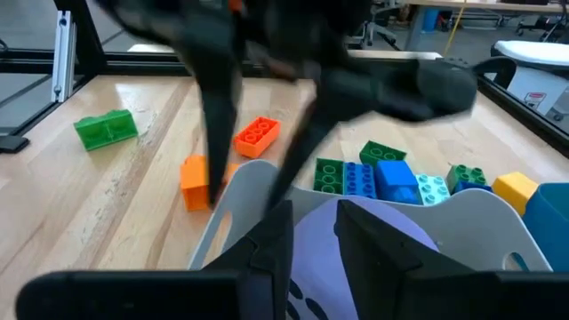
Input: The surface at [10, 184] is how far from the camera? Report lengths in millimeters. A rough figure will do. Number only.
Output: 303
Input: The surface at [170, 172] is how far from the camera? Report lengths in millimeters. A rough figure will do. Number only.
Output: 328
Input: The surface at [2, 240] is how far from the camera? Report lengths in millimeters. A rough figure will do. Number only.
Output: 250
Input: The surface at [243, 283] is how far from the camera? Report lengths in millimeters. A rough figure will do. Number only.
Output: 36
